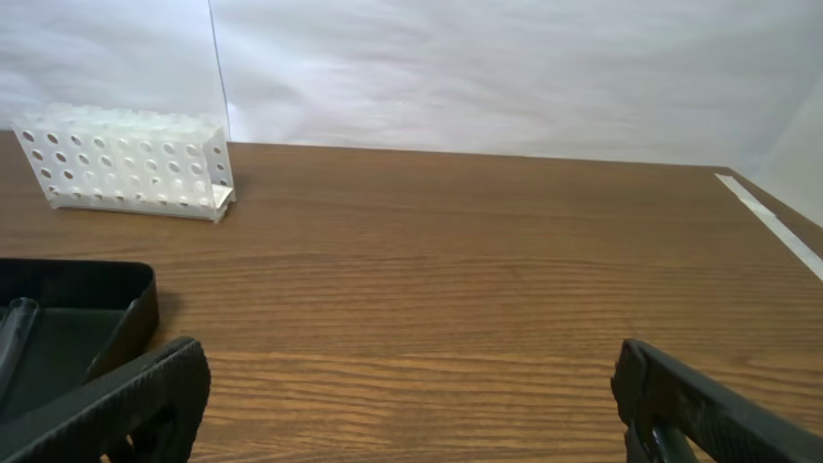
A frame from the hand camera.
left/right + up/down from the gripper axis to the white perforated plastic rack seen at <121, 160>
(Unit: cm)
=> 29.8 cm to the left; 6.0 cm down
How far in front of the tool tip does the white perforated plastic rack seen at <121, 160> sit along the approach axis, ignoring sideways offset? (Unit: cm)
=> approximately 33.1 cm
